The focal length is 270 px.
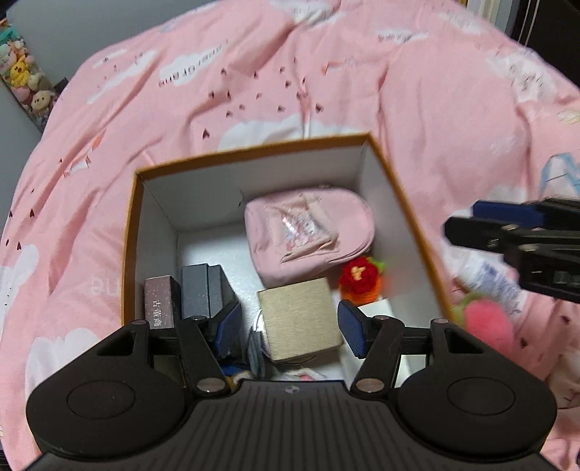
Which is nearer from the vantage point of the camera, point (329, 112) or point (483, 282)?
point (483, 282)

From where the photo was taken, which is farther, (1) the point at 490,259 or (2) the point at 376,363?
(1) the point at 490,259

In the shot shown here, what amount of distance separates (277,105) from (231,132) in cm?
9.6

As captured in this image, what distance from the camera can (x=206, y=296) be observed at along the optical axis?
19.9cm

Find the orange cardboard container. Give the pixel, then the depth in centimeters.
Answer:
[406,203], 19.3 centimeters

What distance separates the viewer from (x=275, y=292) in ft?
0.710

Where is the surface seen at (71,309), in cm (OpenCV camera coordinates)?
(-20.6, 6.3, 18.6)

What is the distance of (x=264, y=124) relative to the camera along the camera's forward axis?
33.5 cm

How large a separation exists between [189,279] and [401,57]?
0.464 metres

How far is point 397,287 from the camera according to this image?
0.743 feet

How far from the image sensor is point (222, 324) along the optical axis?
10.5 cm

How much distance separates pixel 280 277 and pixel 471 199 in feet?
0.834

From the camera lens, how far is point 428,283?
176 mm

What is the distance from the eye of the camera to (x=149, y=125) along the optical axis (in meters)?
0.366

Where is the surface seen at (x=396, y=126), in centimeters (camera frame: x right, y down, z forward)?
(14.1, -15.5, 32.3)

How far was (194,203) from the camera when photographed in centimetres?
26.2

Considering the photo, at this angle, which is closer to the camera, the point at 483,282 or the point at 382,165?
the point at 382,165

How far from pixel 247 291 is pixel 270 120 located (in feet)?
0.744
